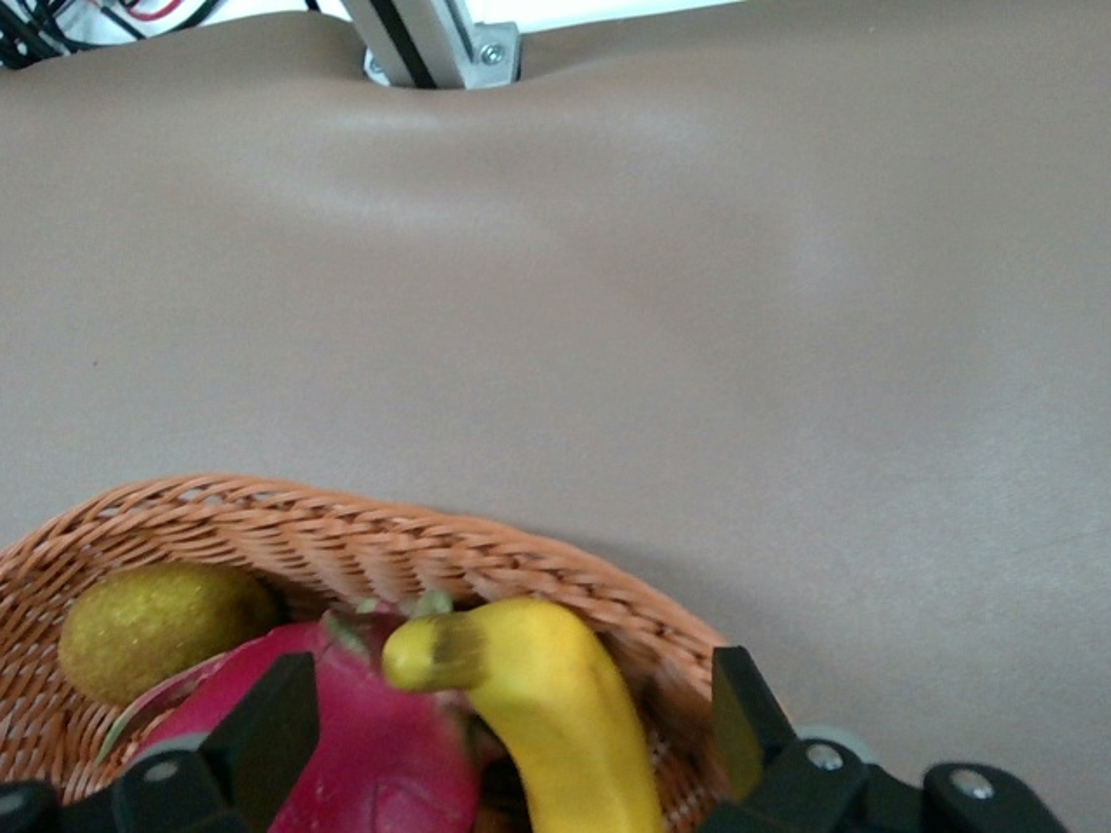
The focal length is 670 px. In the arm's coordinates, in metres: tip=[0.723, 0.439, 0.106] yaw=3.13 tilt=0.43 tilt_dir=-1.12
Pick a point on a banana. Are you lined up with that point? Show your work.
Banana: pixel (533, 669)
Spot straight below the gripper: (535, 656)
Offset right in the picture ≈ 0.000 m
Offset up in the picture ≈ -0.003 m
Picture right, in the arm's axes = (cos(yaw), sin(yaw)) = (cos(3.13), sin(3.13)) = (-1.000, 0.012)
Picture up, in the arm's axes = (-sin(yaw), cos(yaw)) = (-0.012, -1.000)
Move = offset right × picture right + offset up × picture up = 0.000 × (-1.000, 0.012) + (-0.003) × (-0.012, -1.000) = (0.000, 0.003) m
New position = tip + move = (0.723, 0.439) + (0.000, 0.003) = (0.723, 0.442) m
Distance to move = √(0.000² + 0.003²) = 0.003 m
Lined up (within 0.02 m)? 0.003 < 0.02, so yes
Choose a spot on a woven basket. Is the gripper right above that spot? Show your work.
Woven basket: pixel (330, 547)
Spot straight below the gripper: (535, 656)
Offset right in the picture ≈ -0.082 m
Offset up in the picture ≈ 0.035 m
Picture right, in the arm's axes = (cos(yaw), sin(yaw)) = (cos(3.13), sin(3.13)) = (-1.000, 0.012)
Picture up, in the arm's axes = (-sin(yaw), cos(yaw)) = (-0.012, -1.000)
Move = offset right × picture right + offset up × picture up = -0.082 × (-1.000, 0.012) + 0.035 × (-0.012, -1.000) = (0.082, -0.036) m
New position = tip + move = (0.723, 0.439) + (0.082, -0.036) = (0.805, 0.403) m
Distance to move = √(0.082² + (-0.036)²) = 0.090 m
Lined up (within 0.02 m)? 0.090 ≥ 0.02, so no
